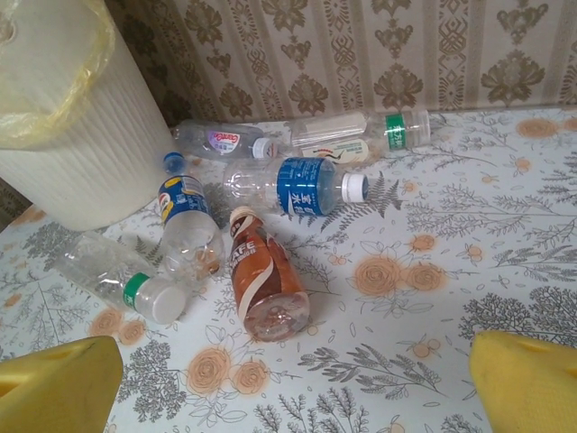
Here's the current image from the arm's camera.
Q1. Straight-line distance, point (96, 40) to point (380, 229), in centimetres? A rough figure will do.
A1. That's roughly 37 cm.

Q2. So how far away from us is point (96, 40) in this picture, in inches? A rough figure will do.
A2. It's 15 in away.

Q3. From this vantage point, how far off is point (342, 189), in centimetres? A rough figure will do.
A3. I'd say 36 cm.

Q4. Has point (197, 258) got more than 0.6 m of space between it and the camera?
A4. Nope.

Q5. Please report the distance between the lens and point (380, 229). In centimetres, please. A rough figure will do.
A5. 36 cm, roughly.

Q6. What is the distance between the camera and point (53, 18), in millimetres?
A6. Around 339 mm.

